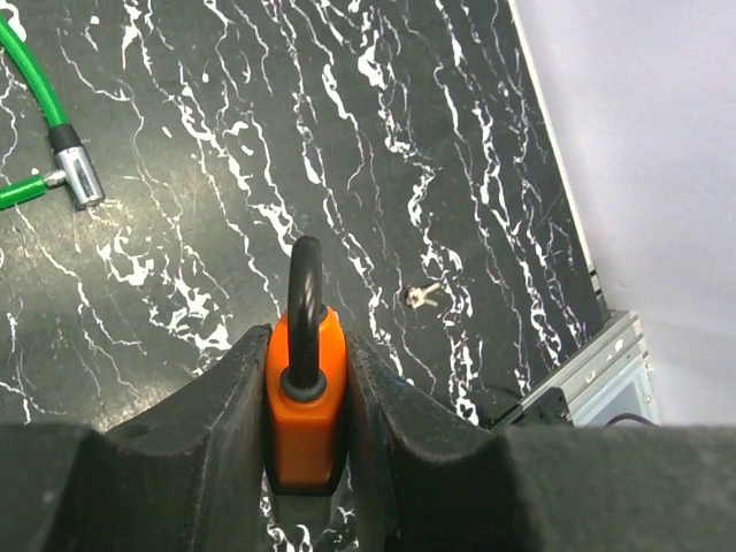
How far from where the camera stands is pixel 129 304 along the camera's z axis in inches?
14.41

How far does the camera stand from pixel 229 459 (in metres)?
0.073

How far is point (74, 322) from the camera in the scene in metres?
0.343

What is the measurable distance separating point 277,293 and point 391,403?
0.360m

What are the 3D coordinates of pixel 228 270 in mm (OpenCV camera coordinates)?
(-119, -4, 412)

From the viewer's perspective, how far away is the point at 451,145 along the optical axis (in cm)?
56.3

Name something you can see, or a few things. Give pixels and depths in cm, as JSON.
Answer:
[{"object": "orange padlock", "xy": [304, 403], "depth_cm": 11.2}, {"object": "small key", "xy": [423, 294], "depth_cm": 53.0}]

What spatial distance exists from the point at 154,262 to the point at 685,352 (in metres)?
0.693

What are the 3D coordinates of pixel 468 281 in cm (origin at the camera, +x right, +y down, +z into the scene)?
(11.1, 0.6, 57.2)

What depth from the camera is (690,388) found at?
732 millimetres

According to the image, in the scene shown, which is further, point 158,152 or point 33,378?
point 158,152

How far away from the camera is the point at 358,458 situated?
0.310 feet

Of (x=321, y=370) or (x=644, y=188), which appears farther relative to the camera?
(x=644, y=188)

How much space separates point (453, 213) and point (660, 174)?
0.898 feet

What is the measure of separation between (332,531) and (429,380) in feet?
0.587

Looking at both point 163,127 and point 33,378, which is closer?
point 33,378

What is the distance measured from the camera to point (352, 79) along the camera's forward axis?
49.0cm

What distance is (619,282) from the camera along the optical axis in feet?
2.419
